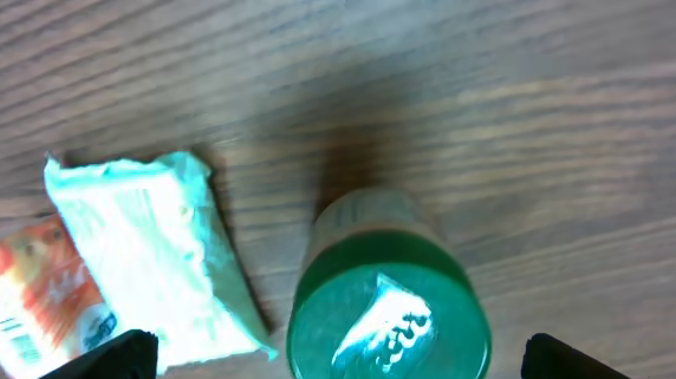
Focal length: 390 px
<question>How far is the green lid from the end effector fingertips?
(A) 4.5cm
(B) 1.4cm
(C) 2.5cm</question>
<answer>(C) 2.5cm</answer>
